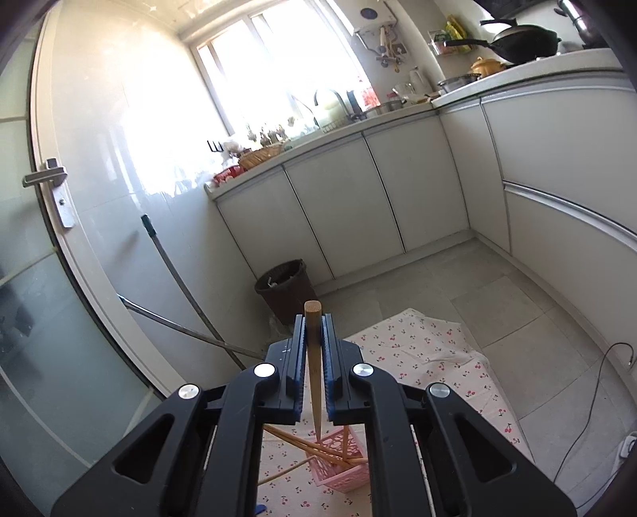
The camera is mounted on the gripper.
- Work out how far the basket at pixel (x=339, y=461) is from the brown waste bin at pixel (x=285, y=290). I need it in inches. Round it. Digits only.
= 31
- what is distance of the brown waste bin at pixel (x=285, y=290) to the camera
I need it in inches. Round it. Digits only.
= 40
- Who's closer to the camera, the basket at pixel (x=339, y=461) or the mop handle at pixel (x=179, y=278)?
= basket
- Between point (x=147, y=405) and point (x=261, y=249), what's closest to the camera?
= point (x=147, y=405)
- Please determine how far apart point (x=147, y=405) and the mop handle at pixel (x=179, y=278) are. I need it in inches. Round it. Digits only.
= 15
- Measure how far point (x=236, y=110) and point (x=404, y=125) are from each other. I need it in inches. Round it. Digits only.
= 51
